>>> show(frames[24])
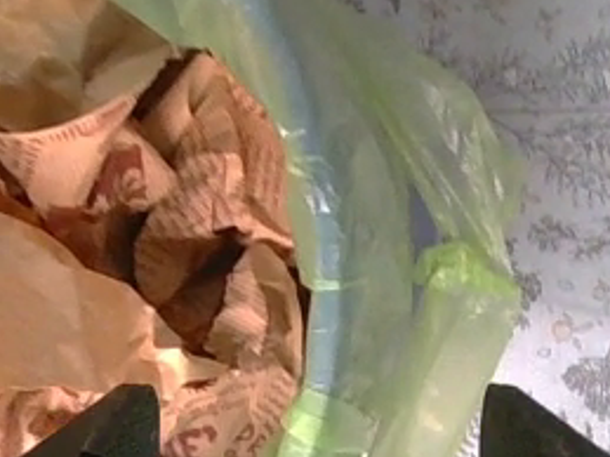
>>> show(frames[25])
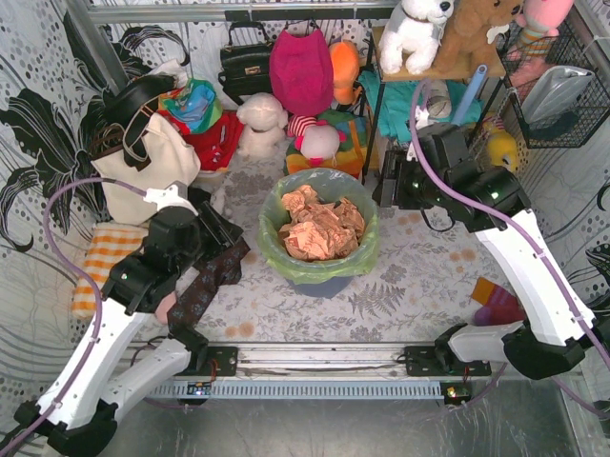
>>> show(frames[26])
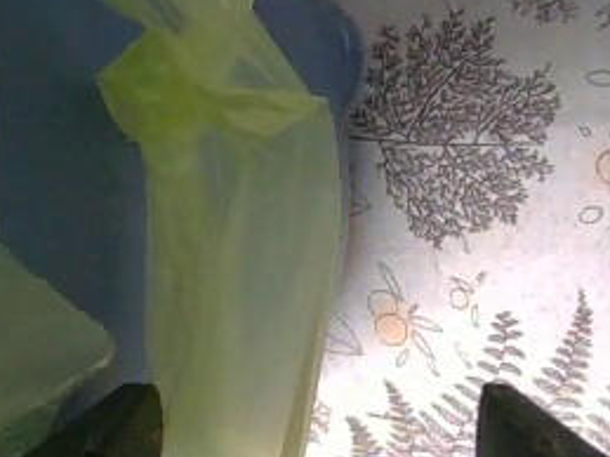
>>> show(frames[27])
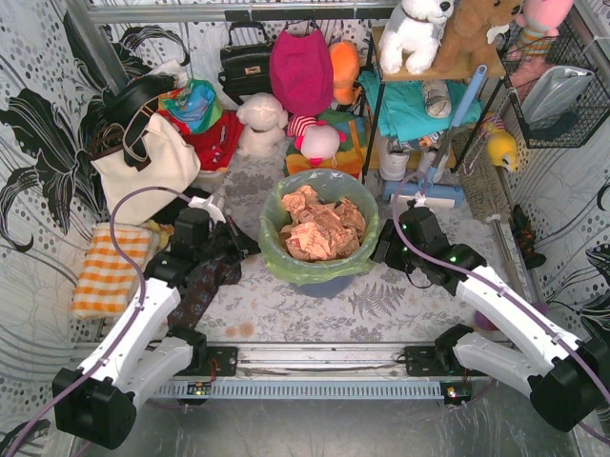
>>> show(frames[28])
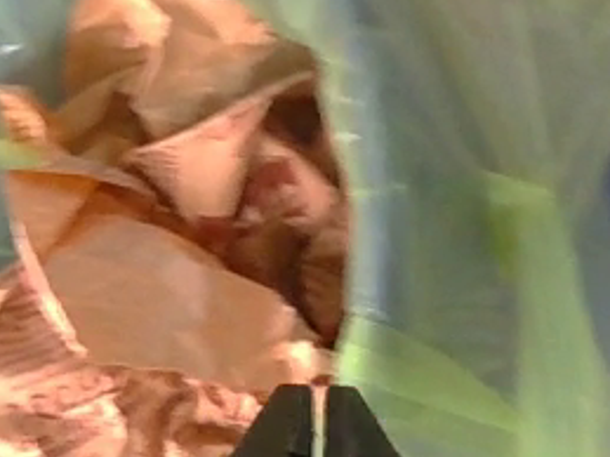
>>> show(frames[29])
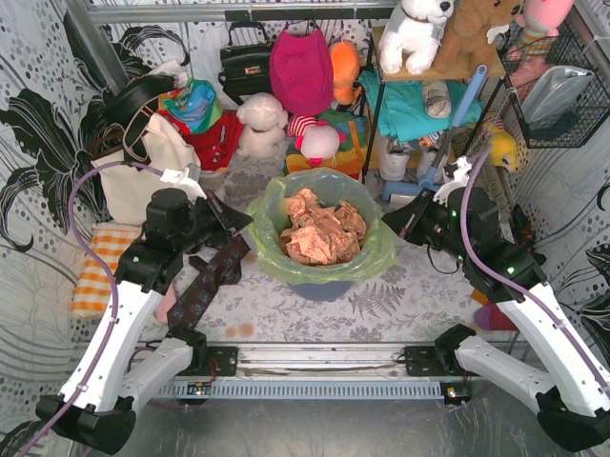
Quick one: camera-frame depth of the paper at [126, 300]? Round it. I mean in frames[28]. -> around 24 cm
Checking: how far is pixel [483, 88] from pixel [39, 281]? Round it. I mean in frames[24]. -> around 28 cm
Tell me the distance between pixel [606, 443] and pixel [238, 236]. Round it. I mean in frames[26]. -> around 15 cm
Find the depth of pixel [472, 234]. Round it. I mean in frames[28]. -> around 19 cm
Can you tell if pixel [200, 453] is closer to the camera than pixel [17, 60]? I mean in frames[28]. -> yes
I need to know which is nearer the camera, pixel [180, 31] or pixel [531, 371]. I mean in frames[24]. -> pixel [180, 31]
